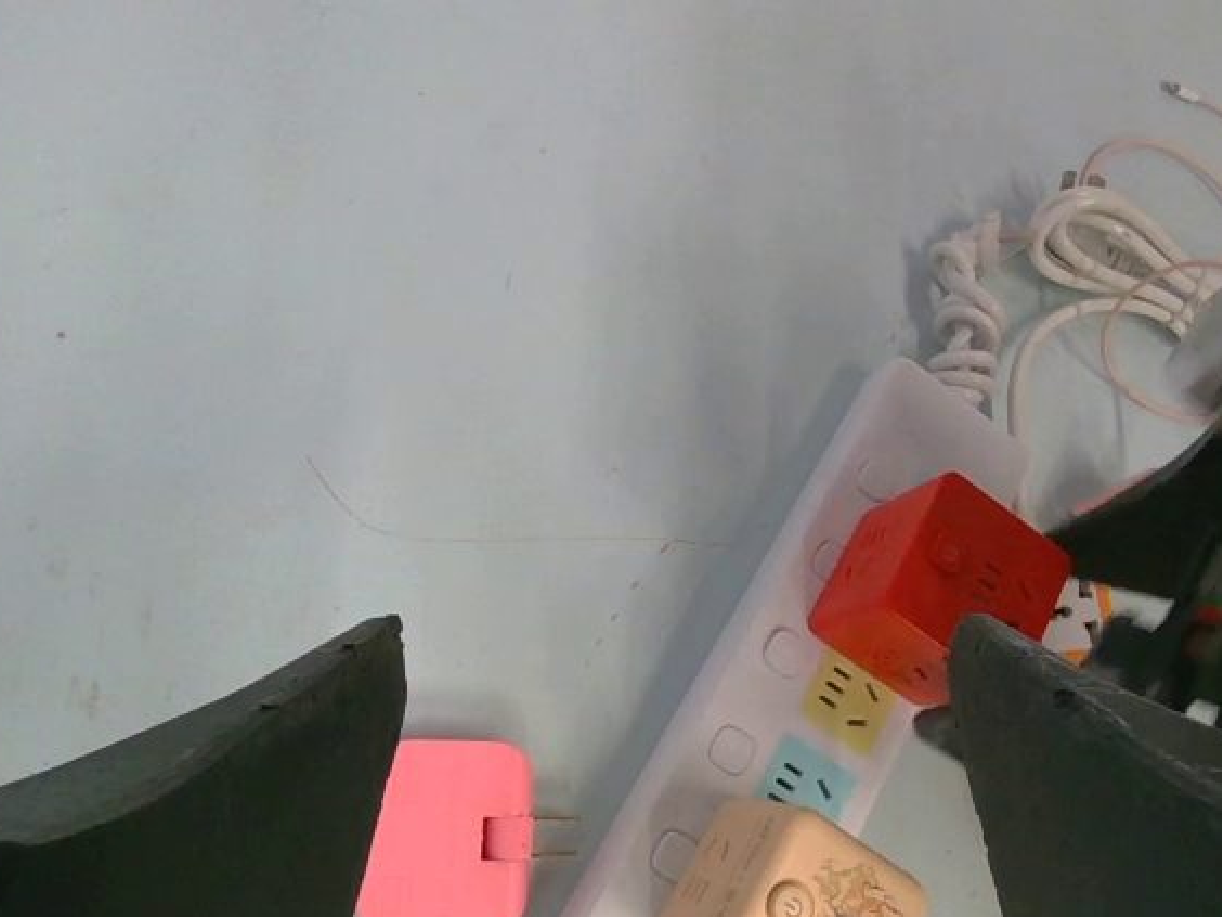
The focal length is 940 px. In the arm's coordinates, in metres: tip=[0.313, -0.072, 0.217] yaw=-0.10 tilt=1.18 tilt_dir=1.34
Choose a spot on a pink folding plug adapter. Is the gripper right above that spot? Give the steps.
Pink folding plug adapter: at (458, 824)
Going straight down, the gripper lands at: (503, 728)
Offset right in the image ≈ -0.016 m
Offset up in the image ≈ -0.033 m
Image right, in the arm's axes = (cos(yaw), sin(yaw)) = (cos(-0.10), sin(-0.10)) = (0.995, -0.100)
Image up, in the arm's axes = (-sin(yaw), cos(yaw)) = (0.100, 0.995)
Move = offset right × image right + offset up × image up = -0.016 × (0.995, -0.100) + (-0.033) × (0.100, 0.995) = (-0.019, -0.031) m
Goal = tip + move = (0.313, -0.072) + (-0.019, -0.031) = (0.294, -0.103) m
Distance to move = √((-0.019)² + (-0.031)²) = 0.036 m
Lined up (within 0.02 m)? 0.036 ≥ 0.02, so no
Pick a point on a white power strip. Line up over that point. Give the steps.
White power strip: at (770, 738)
Going straight down, the gripper lands at: (503, 728)
Offset right in the image ≈ 0.093 m
Offset up in the image ≈ -0.003 m
Image right, in the arm's axes = (cos(yaw), sin(yaw)) = (cos(-0.10), sin(-0.10)) = (0.995, -0.100)
Image up, in the arm's axes = (-sin(yaw), cos(yaw)) = (0.100, 0.995)
Move = offset right × image right + offset up × image up = 0.093 × (0.995, -0.100) + (-0.003) × (0.100, 0.995) = (0.092, -0.012) m
Goal = tip + move = (0.313, -0.072) + (0.092, -0.012) = (0.405, -0.084) m
Distance to move = √(0.092² + (-0.012)²) = 0.093 m
Lined up already (within 0.02 m)? 0.093 ≥ 0.02, so no
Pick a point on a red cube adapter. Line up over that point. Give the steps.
Red cube adapter: at (943, 562)
Going straight down, the gripper lands at: (503, 728)
Offset right in the image ≈ 0.132 m
Offset up in the image ≈ 0.051 m
Image right, in the arm's axes = (cos(yaw), sin(yaw)) = (cos(-0.10), sin(-0.10)) = (0.995, -0.100)
Image up, in the arm's axes = (-sin(yaw), cos(yaw)) = (0.100, 0.995)
Move = offset right × image right + offset up × image up = 0.132 × (0.995, -0.100) + 0.051 × (0.100, 0.995) = (0.136, 0.038) m
Goal = tip + move = (0.313, -0.072) + (0.136, 0.038) = (0.449, -0.034) m
Distance to move = √(0.136² + 0.038²) = 0.141 m
Lined up already (within 0.02 m)? 0.141 ≥ 0.02, so no
